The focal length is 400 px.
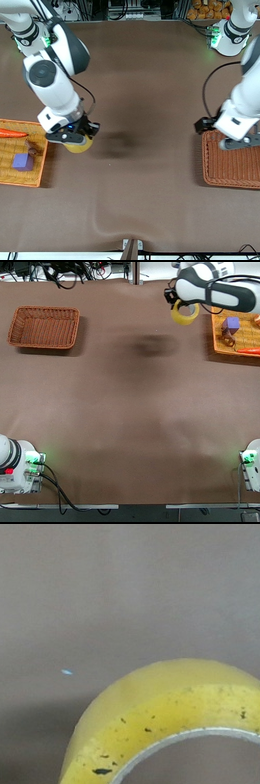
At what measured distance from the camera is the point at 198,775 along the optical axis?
37.4cm

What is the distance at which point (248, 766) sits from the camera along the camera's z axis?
0.369m

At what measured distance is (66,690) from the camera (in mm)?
385

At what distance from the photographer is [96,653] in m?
0.383

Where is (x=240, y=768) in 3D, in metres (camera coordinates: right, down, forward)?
(0.101, 0.105, 0.370)

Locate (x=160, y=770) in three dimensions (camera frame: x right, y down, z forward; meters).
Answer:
(0.028, 0.109, 0.376)

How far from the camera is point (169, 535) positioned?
38.0 centimetres

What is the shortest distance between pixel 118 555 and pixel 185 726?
11.18 inches

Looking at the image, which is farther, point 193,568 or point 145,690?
point 193,568

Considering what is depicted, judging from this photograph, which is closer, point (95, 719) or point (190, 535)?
point (95, 719)

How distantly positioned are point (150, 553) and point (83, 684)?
13.8 centimetres

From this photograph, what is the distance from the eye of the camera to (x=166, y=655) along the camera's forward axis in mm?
379

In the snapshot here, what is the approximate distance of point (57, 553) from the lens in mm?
387

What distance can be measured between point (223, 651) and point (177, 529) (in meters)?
0.120

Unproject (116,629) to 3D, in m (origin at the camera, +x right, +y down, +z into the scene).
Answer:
(-0.013, -0.023, 0.382)

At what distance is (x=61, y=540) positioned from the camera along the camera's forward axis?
15.21 inches

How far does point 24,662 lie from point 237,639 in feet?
0.664

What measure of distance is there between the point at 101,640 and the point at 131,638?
1.13 inches

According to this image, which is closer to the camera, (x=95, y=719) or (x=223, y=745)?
(x=95, y=719)

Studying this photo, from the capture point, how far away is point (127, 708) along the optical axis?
0.125 m
